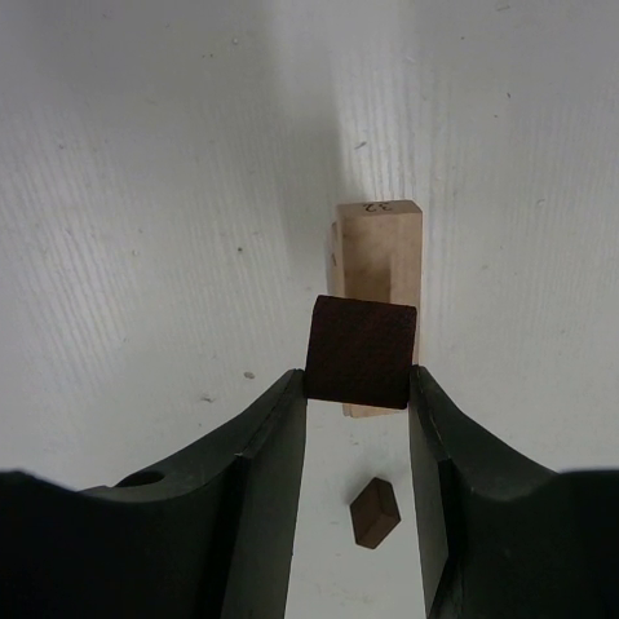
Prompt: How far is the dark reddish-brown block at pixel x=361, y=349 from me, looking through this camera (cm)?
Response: About 14.5 centimeters.

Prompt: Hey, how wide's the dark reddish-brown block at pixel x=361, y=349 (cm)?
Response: About 2.9 centimeters.

